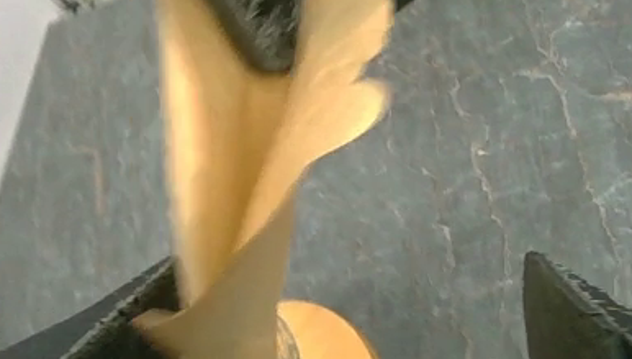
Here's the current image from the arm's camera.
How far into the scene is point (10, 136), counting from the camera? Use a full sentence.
The estimated depth of point (10, 136) from the camera is 84.4 cm.
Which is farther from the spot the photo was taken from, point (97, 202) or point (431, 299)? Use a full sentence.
Of point (97, 202) and point (431, 299), the camera is farther from point (97, 202).
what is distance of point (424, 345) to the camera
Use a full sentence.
Point (424, 345) is at a depth of 47.9 cm.
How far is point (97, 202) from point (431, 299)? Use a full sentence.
Point (97, 202) and point (431, 299) are 37.5 cm apart.
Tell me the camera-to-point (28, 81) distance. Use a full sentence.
Point (28, 81) sits 87.7 cm from the camera.
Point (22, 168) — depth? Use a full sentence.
The camera sees point (22, 168) at a depth of 80.4 cm.
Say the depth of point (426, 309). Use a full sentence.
In camera coordinates, point (426, 309) has a depth of 48.9 cm.
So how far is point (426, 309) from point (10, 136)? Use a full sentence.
From point (426, 309) to point (10, 136) it is 57.4 cm.
